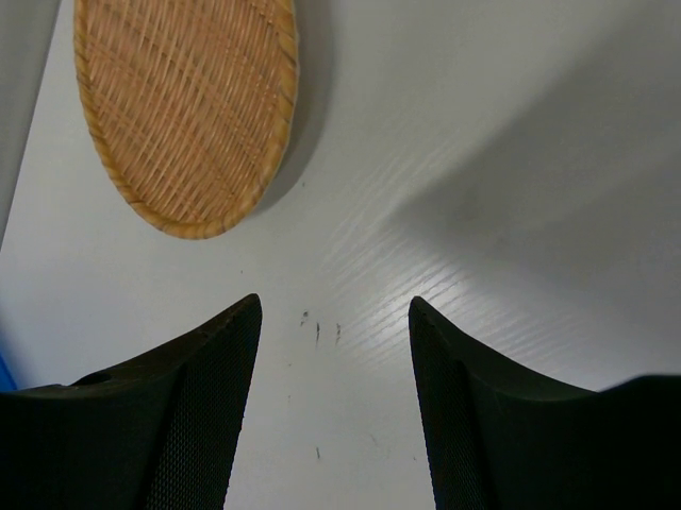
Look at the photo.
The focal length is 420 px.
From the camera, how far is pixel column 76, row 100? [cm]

31.0 centimetres.

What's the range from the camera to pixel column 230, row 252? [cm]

25.0 centimetres.

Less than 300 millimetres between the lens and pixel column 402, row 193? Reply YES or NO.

YES.

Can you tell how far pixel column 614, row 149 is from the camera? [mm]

134 millimetres.

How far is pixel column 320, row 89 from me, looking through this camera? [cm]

19.1 centimetres.

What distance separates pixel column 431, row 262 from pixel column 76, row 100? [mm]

298 millimetres.

